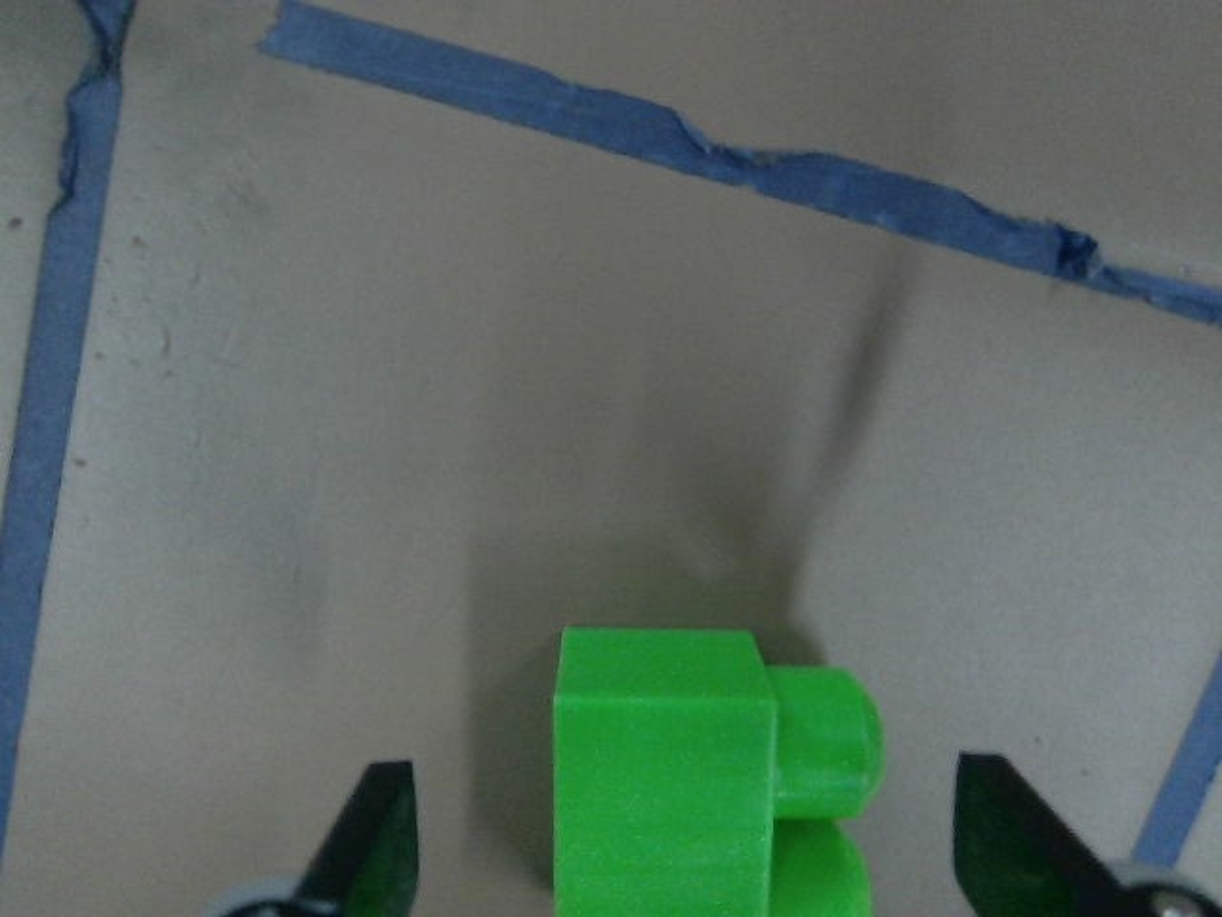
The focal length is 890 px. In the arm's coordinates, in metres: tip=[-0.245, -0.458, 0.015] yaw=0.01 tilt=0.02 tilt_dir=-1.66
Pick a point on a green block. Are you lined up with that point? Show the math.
Green block: at (690, 744)
Spot straight below the gripper: (680, 778)
Error right in the image ≈ 0.001 m
Error up in the image ≈ 0.012 m
Image right, in the arm's axes = (cos(yaw), sin(yaw)) = (cos(0.01), sin(0.01)) = (1.000, 0.010)
Image up, in the arm's axes = (-sin(yaw), cos(yaw)) = (-0.010, 1.000)
Move = error right · image right + error up · image up = 0.001 · (1.000, 0.010) + 0.012 · (-0.010, 1.000) = (0.001, 0.012) m
Goal = tip + move = (-0.245, -0.458) + (0.001, 0.012) = (-0.244, -0.446) m
Distance to move = √(0.001² + 0.012²) = 0.012 m
Lined up (within 0.02 m)? 0.012 < 0.02, so yes
